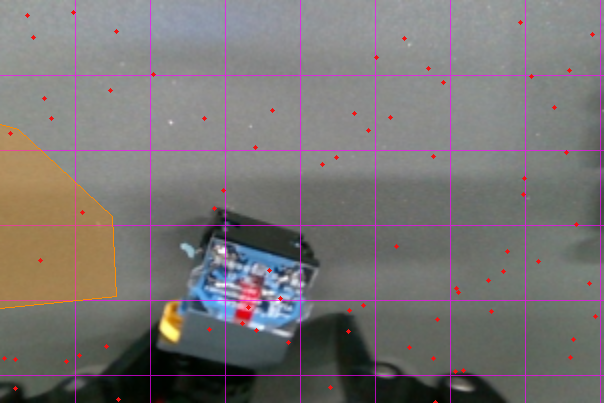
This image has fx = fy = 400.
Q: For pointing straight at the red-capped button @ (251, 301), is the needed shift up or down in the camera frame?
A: Up
